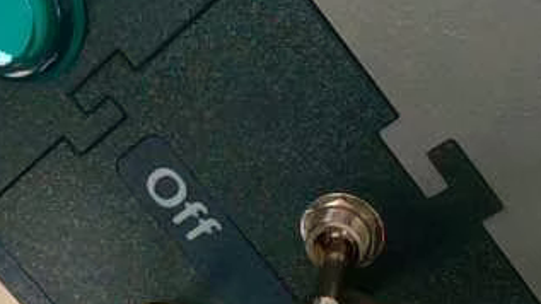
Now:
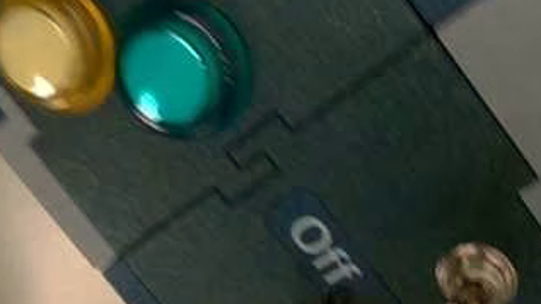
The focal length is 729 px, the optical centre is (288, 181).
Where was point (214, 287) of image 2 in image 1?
[74, 248]
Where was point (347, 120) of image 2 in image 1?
[192, 56]
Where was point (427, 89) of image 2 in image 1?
[273, 17]
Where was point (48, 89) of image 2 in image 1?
out of view
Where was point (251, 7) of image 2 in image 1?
out of view
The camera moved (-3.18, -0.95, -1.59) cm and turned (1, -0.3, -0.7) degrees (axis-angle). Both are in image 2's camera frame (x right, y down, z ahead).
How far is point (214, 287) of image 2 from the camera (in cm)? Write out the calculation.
Same point in image 1: (74, 248)
Lens distortion: small
With the camera's turn undone = (74, 248) rotated by (-1, 0.3, 0.7) degrees = (77, 258)
Parallax in x = 77 - 214 = -137 px
Pixels from centre = 77 - 288 = -211 px
Depth = (focal length × move right - pixels from centre × move ahead) / parallax = (729 × (-3.18) - (-211) × (-1.59)) / (-137) = (-2318.22 - 335.49) / (-137) = -2653.71 / (-137) = 19.4 cm
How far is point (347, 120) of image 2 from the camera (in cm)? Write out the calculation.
Same point in image 1: (192, 56)
Lens distortion: small
With the camera's turn undone = (192, 56) rotated by (-1, 0.3, 0.7) degrees = (198, 68)
Parallax in x = 198 - 347 = -149 px
Pixels from centre = 198 - 288 = -90 px
Depth = (focal length × move right - pixels from centre × move ahead) / parallax = (729 × (-3.18) - (-90) × (-1.59)) / (-149) = (-2318.22 - 143.1) / (-149) = -2461.32 / (-149) = 16.5 cm
